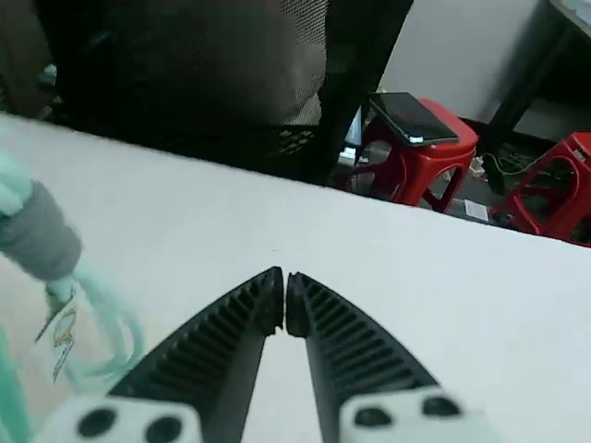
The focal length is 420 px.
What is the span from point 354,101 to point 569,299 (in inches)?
12.88

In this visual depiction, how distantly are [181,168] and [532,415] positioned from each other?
36.0cm

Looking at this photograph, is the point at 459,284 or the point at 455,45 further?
the point at 455,45

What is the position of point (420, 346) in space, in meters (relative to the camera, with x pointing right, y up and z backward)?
(0.091, -0.098, -0.328)

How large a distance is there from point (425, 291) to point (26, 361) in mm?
300

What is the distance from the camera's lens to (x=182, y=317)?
0.291 meters

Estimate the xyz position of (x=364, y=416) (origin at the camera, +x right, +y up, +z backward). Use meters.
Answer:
(0.011, -0.036, -0.076)

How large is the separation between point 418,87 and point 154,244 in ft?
6.430

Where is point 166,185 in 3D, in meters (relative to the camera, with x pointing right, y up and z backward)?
(-0.124, 0.032, -0.375)

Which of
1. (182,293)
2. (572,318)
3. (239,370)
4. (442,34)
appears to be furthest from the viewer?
(442,34)

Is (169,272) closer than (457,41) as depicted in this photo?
Yes

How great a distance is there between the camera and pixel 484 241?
1.456 ft

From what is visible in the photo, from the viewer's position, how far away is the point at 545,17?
177.5 cm

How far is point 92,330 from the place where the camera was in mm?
270

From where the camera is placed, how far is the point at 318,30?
0.492m

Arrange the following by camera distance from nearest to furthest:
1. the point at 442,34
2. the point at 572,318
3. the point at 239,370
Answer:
the point at 239,370
the point at 572,318
the point at 442,34

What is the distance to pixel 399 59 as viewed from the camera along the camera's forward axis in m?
1.966

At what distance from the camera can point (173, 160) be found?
1.318ft

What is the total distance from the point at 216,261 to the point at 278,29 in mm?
291

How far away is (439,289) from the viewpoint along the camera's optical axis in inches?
14.86

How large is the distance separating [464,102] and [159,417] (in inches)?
88.42

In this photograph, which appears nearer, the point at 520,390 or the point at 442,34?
the point at 520,390

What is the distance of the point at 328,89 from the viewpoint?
54.2 cm
